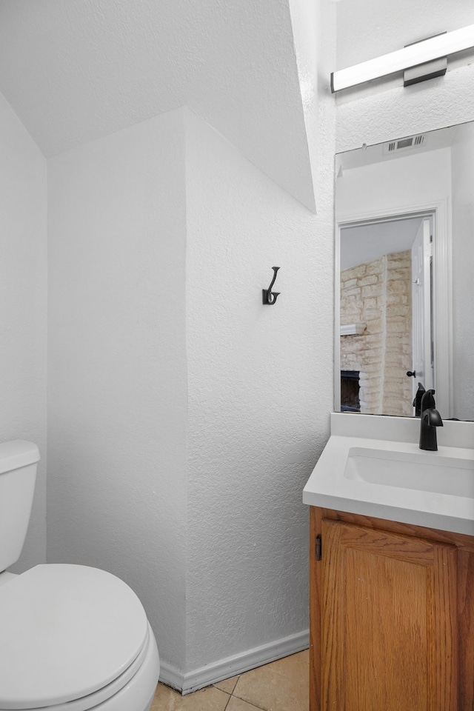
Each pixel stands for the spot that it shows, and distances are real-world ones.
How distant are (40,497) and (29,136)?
58.1 inches

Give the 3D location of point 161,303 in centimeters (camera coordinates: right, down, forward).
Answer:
(-26, -18, 131)

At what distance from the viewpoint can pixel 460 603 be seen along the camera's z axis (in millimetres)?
833

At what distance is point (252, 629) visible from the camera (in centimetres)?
138

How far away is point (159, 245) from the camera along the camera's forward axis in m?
1.31

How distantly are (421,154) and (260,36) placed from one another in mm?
708

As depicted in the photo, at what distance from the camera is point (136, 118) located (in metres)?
1.35

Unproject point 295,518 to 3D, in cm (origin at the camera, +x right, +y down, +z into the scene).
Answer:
(22, 62, 145)

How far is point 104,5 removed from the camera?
3.66 feet

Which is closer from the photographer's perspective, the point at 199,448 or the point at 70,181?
the point at 199,448

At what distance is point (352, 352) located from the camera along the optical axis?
1.47 metres

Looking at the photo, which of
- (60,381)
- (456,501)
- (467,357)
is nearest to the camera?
(456,501)

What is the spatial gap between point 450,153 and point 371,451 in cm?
110

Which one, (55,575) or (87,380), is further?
(87,380)

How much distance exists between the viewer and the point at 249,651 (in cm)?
137

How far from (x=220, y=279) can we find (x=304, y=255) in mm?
367

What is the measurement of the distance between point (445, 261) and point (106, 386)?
52.0 inches

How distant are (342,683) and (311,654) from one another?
0.30 ft

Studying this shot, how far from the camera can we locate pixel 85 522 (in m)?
1.50

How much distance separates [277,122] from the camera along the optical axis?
122 cm

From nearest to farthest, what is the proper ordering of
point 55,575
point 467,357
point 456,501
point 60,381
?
point 456,501 → point 55,575 → point 467,357 → point 60,381

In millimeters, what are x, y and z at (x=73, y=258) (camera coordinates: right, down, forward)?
(-654, -390, 1526)

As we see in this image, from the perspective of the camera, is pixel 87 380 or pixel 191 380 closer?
pixel 191 380
